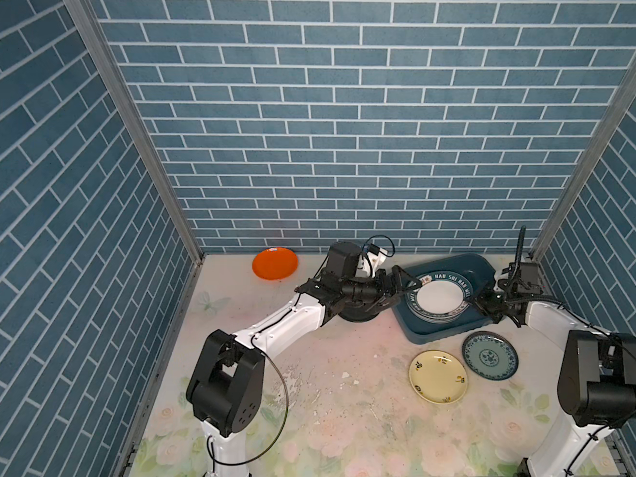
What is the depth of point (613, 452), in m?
0.842
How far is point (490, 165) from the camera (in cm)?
102.4
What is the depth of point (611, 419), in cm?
52.1
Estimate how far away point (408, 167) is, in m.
1.022
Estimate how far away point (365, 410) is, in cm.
89.5
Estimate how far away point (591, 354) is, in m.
0.523
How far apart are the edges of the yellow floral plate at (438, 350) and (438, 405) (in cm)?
15.1
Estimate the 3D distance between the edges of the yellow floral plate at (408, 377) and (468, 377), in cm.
15.7
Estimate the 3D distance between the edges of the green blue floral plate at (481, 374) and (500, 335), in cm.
13.5
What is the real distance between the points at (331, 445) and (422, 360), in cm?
32.5
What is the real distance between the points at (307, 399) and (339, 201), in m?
0.600
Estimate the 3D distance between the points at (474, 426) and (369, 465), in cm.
27.4
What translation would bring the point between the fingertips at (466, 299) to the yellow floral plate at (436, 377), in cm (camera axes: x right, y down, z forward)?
-9.8, 20.7, -4.7
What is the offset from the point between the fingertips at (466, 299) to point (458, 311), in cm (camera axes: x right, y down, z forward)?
-3.1, 3.2, -2.6
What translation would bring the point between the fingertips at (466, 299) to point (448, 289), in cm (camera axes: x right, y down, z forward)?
-2.9, -2.6, 9.2
